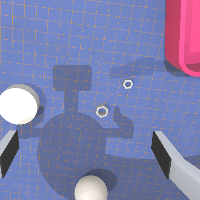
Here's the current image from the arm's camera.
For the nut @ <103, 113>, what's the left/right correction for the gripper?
21 millimeters to the right.
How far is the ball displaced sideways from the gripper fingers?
7 millimeters to the right.
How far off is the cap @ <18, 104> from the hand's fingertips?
128 millimeters.
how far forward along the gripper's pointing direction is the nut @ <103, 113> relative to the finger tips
119 millimeters.
